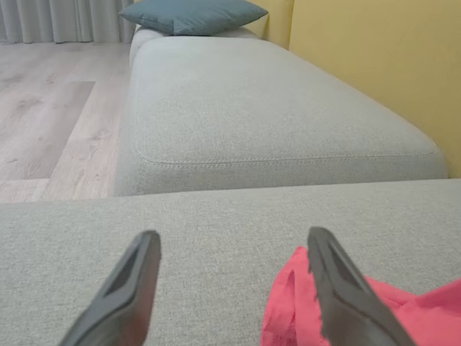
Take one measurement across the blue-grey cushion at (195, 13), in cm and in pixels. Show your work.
True span ≈ 65.1 cm
Edges: (120, 13), (266, 13)
Span in the image = 266 − 120 = 146 px
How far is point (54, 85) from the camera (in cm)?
209.2
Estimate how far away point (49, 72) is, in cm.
233.4
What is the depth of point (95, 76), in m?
2.320
